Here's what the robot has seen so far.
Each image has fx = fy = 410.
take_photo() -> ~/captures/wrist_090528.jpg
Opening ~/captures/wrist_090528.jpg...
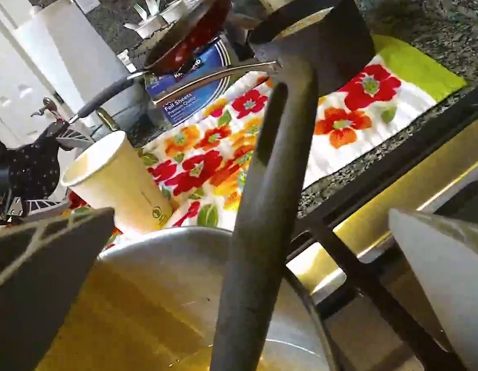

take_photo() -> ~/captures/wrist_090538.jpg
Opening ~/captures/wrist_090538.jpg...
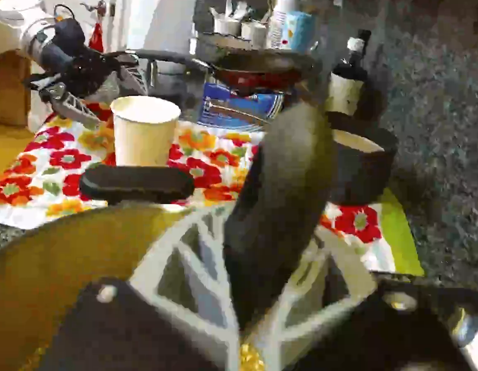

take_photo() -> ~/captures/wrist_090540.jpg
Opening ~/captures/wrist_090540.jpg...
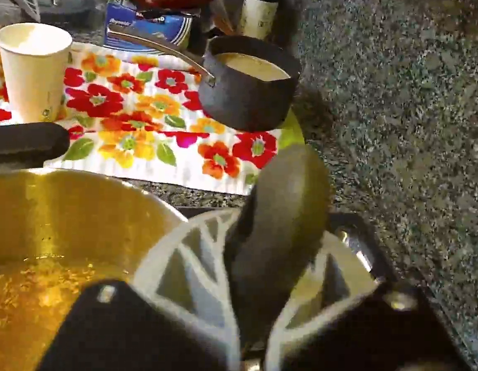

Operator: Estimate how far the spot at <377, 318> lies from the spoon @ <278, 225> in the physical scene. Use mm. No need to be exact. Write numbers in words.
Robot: Twenty-seven millimetres
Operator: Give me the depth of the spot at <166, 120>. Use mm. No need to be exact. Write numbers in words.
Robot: Five hundred sixty-nine millimetres
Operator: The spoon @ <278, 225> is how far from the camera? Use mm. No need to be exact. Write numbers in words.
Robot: Ninety-one millimetres
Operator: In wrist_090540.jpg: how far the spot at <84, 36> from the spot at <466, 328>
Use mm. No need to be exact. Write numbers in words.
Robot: Seven hundred seven millimetres
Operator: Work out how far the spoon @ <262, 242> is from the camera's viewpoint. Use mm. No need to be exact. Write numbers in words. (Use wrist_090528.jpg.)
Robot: One hundred fifteen millimetres
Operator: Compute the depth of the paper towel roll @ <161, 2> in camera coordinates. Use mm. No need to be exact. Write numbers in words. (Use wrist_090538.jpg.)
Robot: Eight hundred sixty-two millimetres
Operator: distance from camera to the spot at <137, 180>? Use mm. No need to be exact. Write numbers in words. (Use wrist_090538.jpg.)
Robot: Three hundred one millimetres
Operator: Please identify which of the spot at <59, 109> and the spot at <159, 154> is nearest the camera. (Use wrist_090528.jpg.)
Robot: The spot at <159, 154>
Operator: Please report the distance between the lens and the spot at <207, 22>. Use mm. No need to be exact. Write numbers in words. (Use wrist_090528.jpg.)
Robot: Six hundred nineteen millimetres
